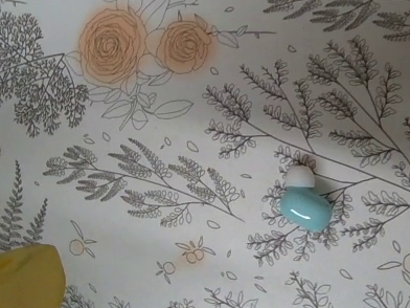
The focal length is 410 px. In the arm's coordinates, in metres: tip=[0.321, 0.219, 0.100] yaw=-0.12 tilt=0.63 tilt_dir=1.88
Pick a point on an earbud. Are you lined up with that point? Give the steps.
Earbud: pixel (304, 205)
Spot straight below the gripper: (304, 216)
Gap right in the picture ≈ 0.001 m
Gap up in the picture ≈ 0.004 m
Picture right, in the arm's axes = (cos(yaw), sin(yaw)) = (cos(-0.12), sin(-0.12)) = (0.993, -0.120)
Picture up, in the arm's axes = (-sin(yaw), cos(yaw)) = (0.120, 0.993)
Move = gap right × picture right + gap up × picture up = 0.001 × (0.993, -0.120) + 0.004 × (0.120, 0.993) = (0.001, 0.004) m
New position = tip + move = (0.321, 0.219) + (0.001, 0.004) = (0.322, 0.223) m
Length of the move = √(0.001² + 0.004²) = 0.004 m
Lined up (within 0.02 m)? 0.004 < 0.02, so yes
